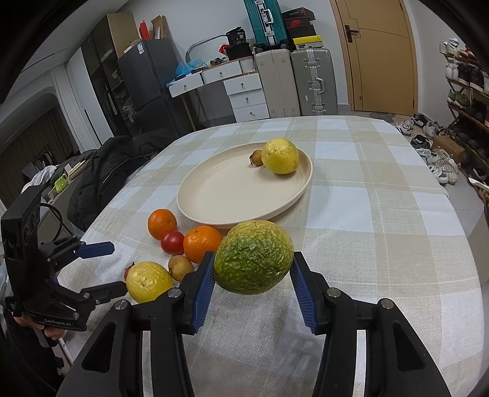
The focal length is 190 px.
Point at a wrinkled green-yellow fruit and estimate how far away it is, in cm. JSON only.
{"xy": [255, 255], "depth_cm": 10.0}
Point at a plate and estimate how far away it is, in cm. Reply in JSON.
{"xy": [225, 192], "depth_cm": 28.7}
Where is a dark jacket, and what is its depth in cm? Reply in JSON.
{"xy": [107, 170], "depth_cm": 66.3}
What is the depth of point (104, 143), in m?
0.691
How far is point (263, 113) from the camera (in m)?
1.936
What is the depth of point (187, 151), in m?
0.482
